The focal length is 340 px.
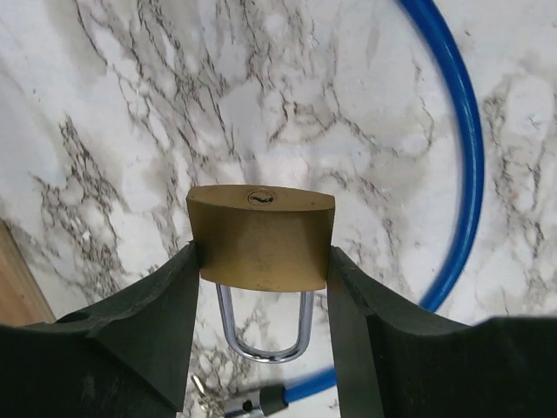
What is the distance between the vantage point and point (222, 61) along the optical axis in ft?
0.647

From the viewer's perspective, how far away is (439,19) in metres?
0.172

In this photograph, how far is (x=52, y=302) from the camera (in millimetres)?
300

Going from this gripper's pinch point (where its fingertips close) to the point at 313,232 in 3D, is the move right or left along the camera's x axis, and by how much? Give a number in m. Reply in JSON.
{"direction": "right", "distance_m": 0.019}

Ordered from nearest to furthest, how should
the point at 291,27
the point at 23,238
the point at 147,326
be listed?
1. the point at 147,326
2. the point at 291,27
3. the point at 23,238

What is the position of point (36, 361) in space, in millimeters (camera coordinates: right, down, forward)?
(-34, 21, 47)

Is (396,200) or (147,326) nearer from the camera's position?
(147,326)

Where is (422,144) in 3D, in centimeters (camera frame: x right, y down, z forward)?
(8.8, -4.3, 21.1)

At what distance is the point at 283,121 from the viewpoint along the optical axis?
0.692ft

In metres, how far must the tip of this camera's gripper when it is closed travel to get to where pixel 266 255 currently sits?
0.015

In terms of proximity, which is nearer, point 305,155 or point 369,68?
point 369,68

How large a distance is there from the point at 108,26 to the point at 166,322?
7.16 inches

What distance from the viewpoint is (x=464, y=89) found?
18.6 cm

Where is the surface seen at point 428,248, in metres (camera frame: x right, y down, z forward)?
(0.107, 0.026, 0.246)

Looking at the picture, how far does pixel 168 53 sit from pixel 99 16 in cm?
4.2

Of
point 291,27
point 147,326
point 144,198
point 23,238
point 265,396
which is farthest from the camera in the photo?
point 265,396

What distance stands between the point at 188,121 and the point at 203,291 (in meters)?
0.139

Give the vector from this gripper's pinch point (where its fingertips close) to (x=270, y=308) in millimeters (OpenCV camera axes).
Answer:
(-2, 61, 135)

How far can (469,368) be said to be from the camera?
1.69 inches

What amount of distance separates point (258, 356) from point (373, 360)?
133 mm

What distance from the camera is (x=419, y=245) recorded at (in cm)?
24.5

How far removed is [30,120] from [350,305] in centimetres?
24.0

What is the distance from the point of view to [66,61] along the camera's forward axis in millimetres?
204

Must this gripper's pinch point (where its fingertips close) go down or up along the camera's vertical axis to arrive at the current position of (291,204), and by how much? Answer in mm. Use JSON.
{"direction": "up", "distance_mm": 22}

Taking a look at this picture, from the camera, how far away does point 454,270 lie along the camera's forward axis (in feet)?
0.796

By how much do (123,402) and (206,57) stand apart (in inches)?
7.14
